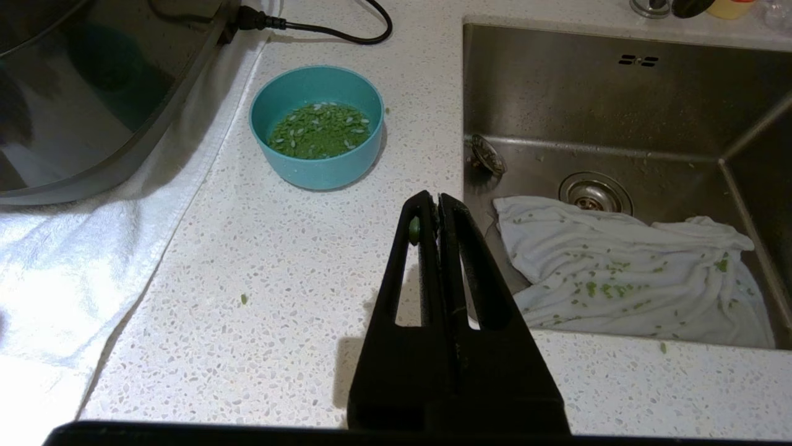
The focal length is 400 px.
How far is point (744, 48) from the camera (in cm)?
46.8
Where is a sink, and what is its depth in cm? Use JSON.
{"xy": [619, 124], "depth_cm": 56.1}
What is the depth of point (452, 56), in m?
0.422
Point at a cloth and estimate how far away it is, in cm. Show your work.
Position in the image: (631, 272)
Edges: (509, 260), (756, 282)
Size in the image = √((756 − 509)² + (282 − 260)²) = 248 px
Physical size ≈ 31.9 cm
Distance = focal length × physical size ÷ size in the image = 400 × 31.9 ÷ 248 = 51.5 cm
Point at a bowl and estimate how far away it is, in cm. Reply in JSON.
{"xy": [317, 126], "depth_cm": 35.1}
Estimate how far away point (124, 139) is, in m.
0.251
